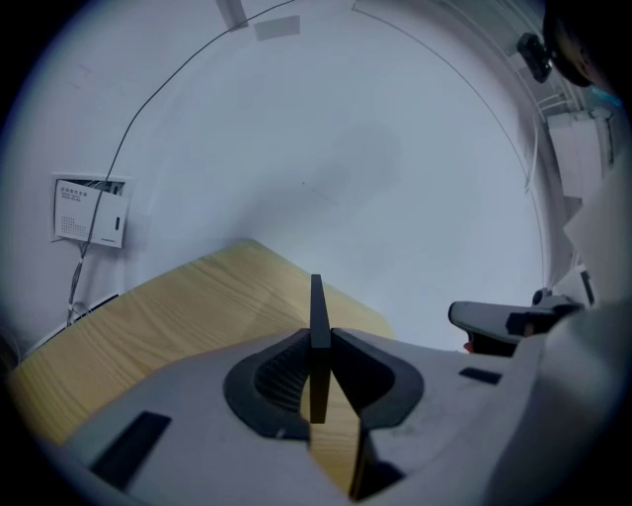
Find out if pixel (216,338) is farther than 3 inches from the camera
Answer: Yep.
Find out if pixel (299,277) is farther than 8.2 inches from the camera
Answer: Yep.
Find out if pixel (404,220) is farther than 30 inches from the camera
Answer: Nope.
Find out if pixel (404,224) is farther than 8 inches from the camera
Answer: Yep.
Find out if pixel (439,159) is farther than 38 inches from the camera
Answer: Nope.
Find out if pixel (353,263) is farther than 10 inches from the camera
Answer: Yep.
